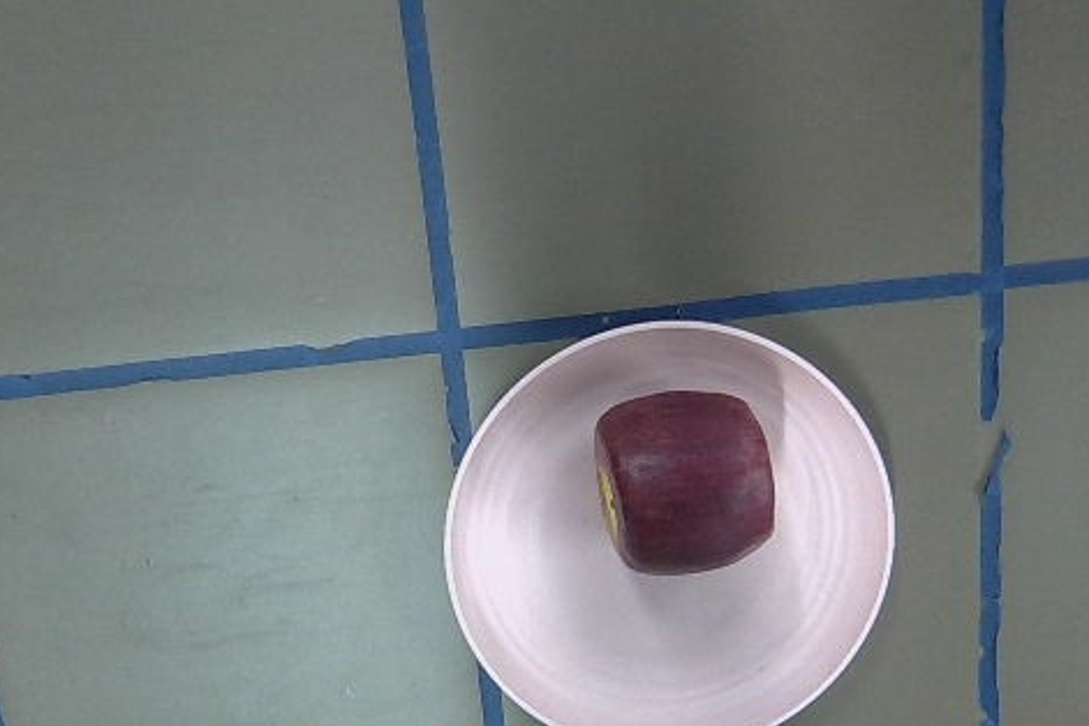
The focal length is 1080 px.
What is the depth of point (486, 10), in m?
0.450
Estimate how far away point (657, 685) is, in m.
0.513
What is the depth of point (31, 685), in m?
0.518
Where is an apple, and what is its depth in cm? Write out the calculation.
Position in the image: (685, 484)
Opposite edges: (673, 393), (698, 569)
Size in the image = sqrt((698 - 673)^2 + (569 - 393)^2) = 178 px
Physical size: about 7.4 cm
Depth = focal length * physical size / size in the image = 1080 * 7.4 / 178 = 44.9 cm
